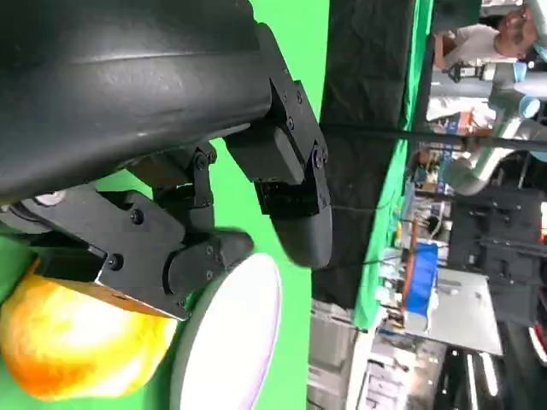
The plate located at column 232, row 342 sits 36.0 centimetres from the camera.
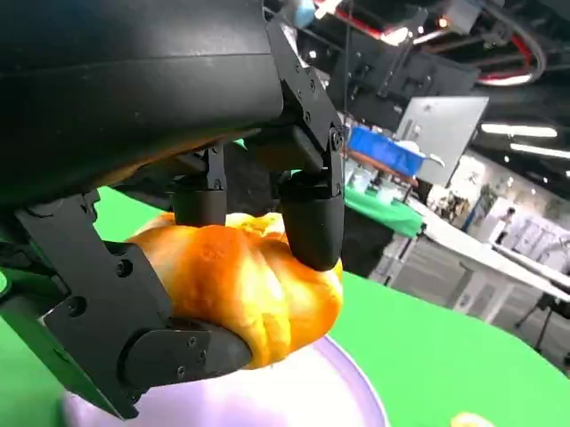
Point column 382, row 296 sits 52.1 centimetres from the camera.
